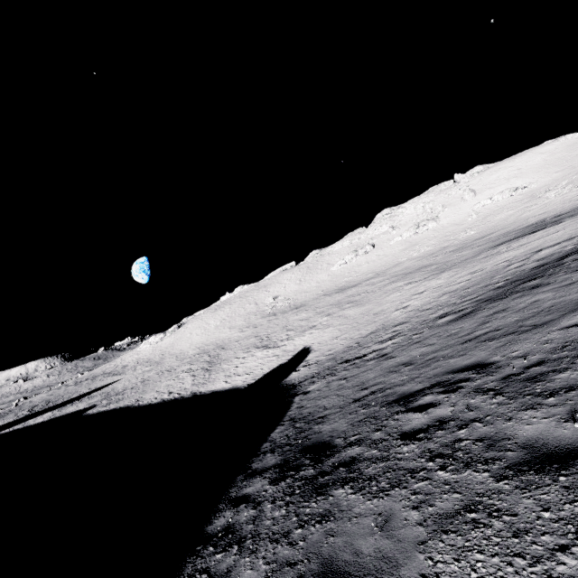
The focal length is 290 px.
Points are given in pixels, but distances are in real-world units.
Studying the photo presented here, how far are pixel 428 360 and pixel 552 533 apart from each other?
7.63 metres

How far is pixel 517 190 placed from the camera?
185ft

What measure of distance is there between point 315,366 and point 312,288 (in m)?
46.2

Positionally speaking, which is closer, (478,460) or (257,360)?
(478,460)

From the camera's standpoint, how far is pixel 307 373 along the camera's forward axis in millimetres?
23266

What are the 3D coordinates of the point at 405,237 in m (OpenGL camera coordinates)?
(27.91, 12.27, -69.50)

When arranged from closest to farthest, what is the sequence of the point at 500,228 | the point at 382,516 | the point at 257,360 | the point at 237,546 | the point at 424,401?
the point at 382,516 < the point at 237,546 < the point at 424,401 < the point at 257,360 < the point at 500,228

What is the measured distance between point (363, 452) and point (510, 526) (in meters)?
2.97

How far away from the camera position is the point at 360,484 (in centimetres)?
443

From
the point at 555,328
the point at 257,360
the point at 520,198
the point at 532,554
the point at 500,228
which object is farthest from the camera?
the point at 520,198

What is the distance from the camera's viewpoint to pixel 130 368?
67688mm

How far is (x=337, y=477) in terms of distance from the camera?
16.3 feet

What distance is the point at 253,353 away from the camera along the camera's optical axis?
133ft

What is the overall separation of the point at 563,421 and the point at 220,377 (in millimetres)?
36070

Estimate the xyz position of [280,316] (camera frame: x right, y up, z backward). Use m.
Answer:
(-1.71, -5.49, -57.59)

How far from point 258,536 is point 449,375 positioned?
5.56m

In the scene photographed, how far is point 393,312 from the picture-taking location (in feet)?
91.3

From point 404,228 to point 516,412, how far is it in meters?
77.1

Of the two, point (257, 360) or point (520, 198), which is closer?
point (257, 360)

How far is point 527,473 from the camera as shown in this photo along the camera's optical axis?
3160 mm

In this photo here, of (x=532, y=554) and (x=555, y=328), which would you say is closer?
(x=532, y=554)

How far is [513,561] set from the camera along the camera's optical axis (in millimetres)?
2375

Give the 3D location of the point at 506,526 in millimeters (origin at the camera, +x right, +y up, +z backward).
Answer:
(2007, -2199, -2670)
